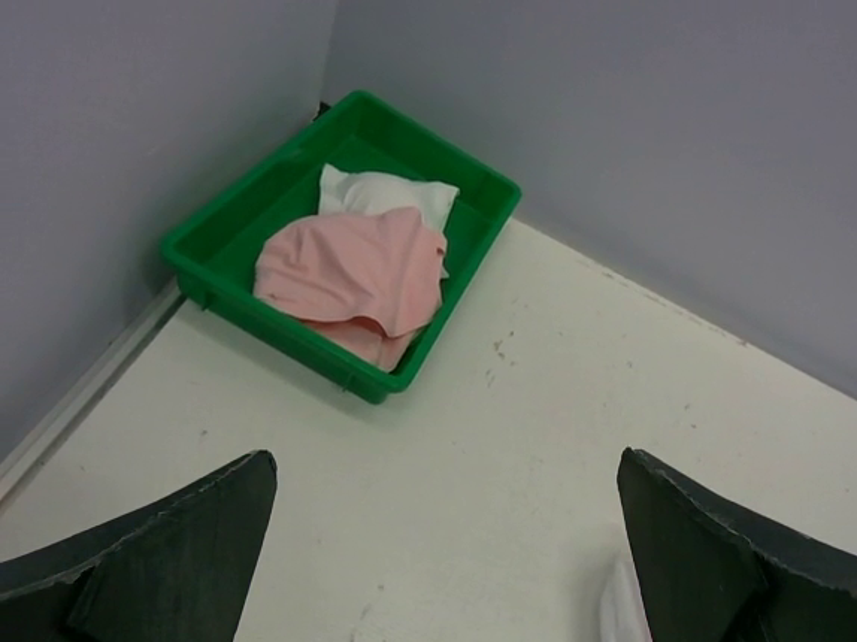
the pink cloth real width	16.5cm.
